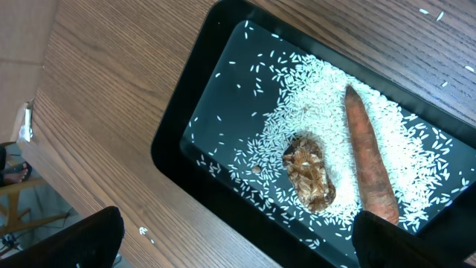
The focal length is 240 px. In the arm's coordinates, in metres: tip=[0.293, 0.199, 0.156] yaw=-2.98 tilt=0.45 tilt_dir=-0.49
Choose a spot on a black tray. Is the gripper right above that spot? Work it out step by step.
Black tray: pixel (447, 231)
Where the gripper would land: (291, 145)
Offset right in the image ≈ 0.130 m
Offset up in the image ≈ -0.062 m
Image right, in the arm's axes = (cos(yaw), sin(yaw)) = (cos(-2.98), sin(-2.98)) = (-0.987, -0.161)
Image up, in the arm's axes = (-sin(yaw), cos(yaw)) = (0.161, -0.987)
Move = offset right × image right + offset up × image up = 0.130 × (-0.987, -0.161) + (-0.062) × (0.161, -0.987) = (-0.138, 0.040) m
New position = tip + move = (0.293, 0.199) + (-0.138, 0.040) = (0.155, 0.239) m
Length of the move = √((-0.138)² + 0.040²) = 0.144 m
Lined up (within 0.02 m)? 0.144 ≥ 0.02, so no
